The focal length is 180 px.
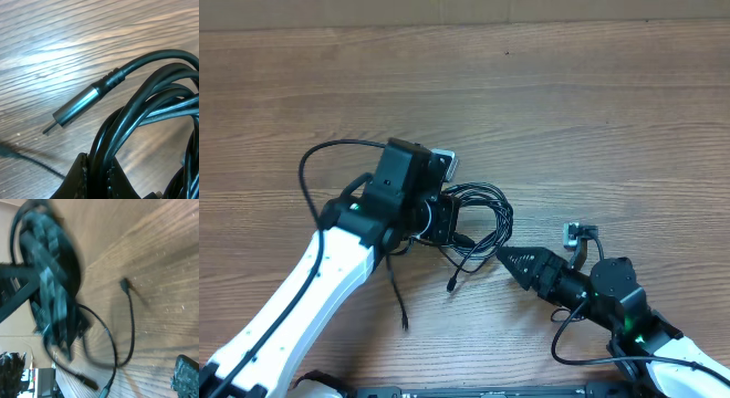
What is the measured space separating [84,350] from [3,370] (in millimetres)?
405

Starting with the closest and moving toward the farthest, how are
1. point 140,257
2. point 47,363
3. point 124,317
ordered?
point 140,257
point 124,317
point 47,363

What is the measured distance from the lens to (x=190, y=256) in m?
0.17

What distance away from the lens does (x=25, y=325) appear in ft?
2.75

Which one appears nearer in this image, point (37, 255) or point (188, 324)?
point (37, 255)

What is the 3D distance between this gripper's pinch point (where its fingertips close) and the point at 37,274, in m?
0.10

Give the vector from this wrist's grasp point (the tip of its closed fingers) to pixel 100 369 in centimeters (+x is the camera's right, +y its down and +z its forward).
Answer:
(0.1, 11.0, 27.1)

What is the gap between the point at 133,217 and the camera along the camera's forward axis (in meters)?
0.28

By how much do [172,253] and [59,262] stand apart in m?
0.13

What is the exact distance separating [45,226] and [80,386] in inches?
17.56

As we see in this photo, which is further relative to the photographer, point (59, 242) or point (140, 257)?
point (140, 257)

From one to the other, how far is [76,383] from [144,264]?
42.0cm

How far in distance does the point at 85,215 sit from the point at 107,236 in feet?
0.69

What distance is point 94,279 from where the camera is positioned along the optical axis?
433 millimetres

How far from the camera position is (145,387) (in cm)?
22.9

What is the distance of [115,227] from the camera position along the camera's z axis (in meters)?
0.34

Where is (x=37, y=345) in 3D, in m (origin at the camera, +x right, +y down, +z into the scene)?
(-0.291, 0.221, 0.850)

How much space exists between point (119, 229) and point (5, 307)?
0.792ft

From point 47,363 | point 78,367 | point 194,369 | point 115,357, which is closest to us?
point 194,369

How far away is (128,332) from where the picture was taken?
0.27 metres

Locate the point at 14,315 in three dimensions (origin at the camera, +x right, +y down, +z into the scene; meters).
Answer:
(-0.390, 0.080, 0.822)

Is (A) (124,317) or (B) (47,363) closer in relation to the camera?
(A) (124,317)

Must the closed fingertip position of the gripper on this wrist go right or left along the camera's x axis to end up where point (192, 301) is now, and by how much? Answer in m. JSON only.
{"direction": "right", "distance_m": 0.088}

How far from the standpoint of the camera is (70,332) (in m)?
0.17

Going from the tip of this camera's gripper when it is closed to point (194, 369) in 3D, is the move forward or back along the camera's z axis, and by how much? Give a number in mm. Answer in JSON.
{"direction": "back", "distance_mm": 21}

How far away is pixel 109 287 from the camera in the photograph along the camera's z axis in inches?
13.72

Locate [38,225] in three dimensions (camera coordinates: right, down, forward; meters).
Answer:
(-0.048, -0.057, 0.141)
